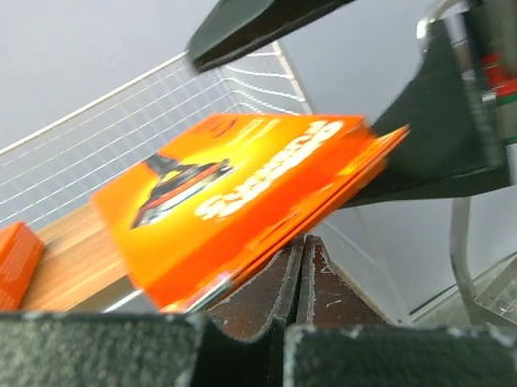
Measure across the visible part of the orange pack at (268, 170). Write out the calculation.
Physical span: about 9.9 cm
Endpoints: (127, 265), (351, 116)
Span in pixels = sqrt((351 - 127)^2 + (265 - 116)^2) = 269 px
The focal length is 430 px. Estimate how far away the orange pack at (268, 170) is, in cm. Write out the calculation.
Distance from the camera = focal length * physical span / span in pixels = 430 * 9.9 / 269 = 15.8 cm
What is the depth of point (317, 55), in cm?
45.8
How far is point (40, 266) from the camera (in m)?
0.269
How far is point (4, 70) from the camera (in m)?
0.369
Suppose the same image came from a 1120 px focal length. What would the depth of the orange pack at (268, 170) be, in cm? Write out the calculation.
Distance from the camera = focal length * physical span / span in pixels = 1120 * 9.9 / 269 = 41.2 cm
